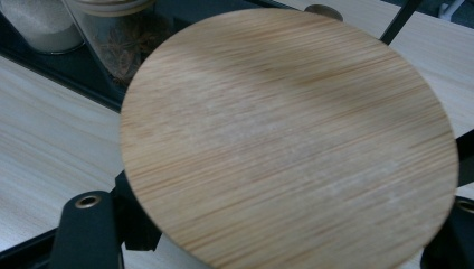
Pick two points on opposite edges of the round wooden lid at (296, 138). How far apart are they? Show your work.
True size ≈ 8.6 cm
Edges: (122, 138), (454, 138)
Size in pixels = 454 - 122 = 332 px
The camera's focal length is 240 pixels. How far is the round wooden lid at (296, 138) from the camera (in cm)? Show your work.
Depth = focal length * true size / size in pixels = 240 * 8.6 / 332 = 6.2 cm
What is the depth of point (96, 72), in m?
0.209
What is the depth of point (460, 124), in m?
0.225
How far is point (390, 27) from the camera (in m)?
0.232
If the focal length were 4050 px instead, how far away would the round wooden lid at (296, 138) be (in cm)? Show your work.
Depth = focal length * true size / size in pixels = 4050 * 8.6 / 332 = 104.9 cm
